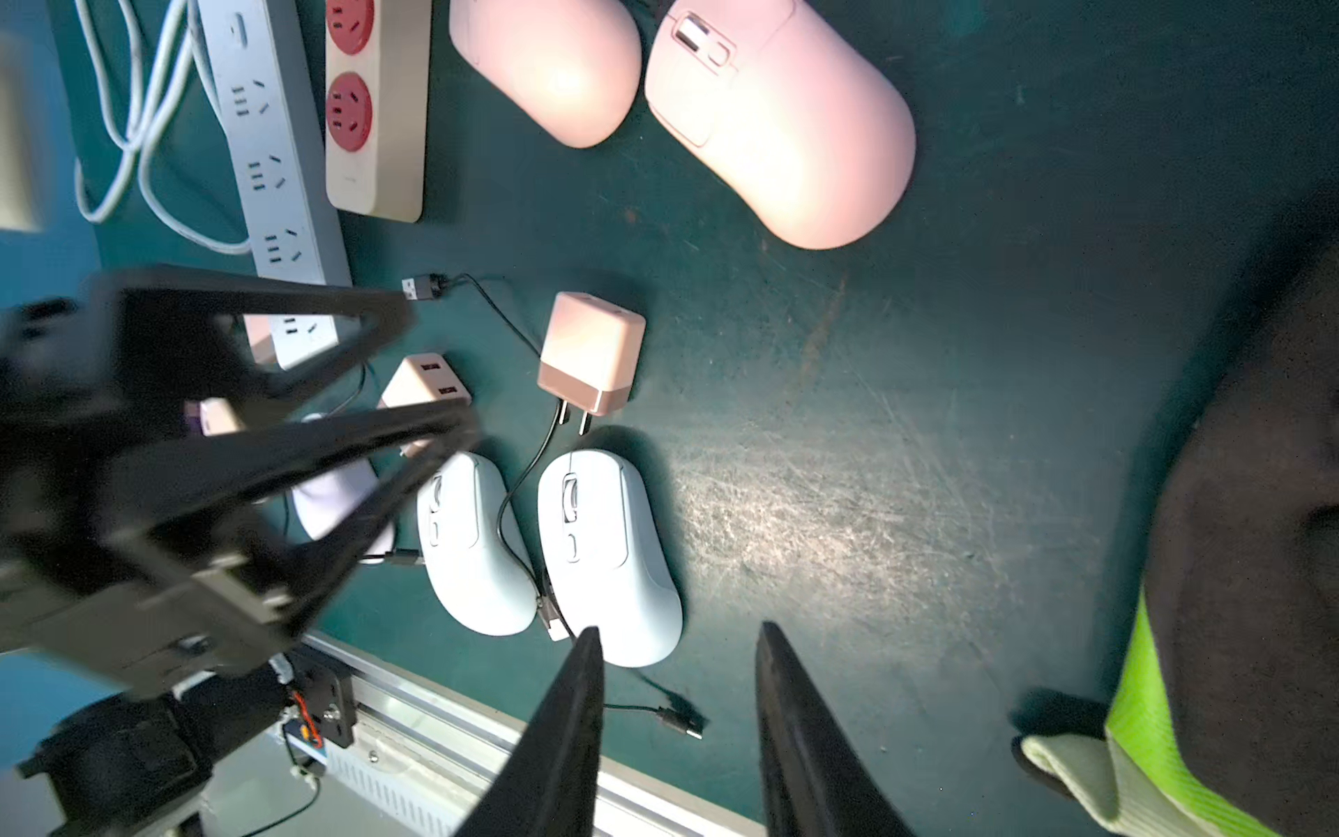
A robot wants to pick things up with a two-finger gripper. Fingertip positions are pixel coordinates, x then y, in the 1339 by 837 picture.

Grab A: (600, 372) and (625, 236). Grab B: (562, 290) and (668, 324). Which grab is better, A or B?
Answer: B

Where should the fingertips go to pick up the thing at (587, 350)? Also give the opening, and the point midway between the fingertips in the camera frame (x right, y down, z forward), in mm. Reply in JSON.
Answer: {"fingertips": [[589, 425], [621, 272]], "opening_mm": 74, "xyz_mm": [-32, -21, 232]}

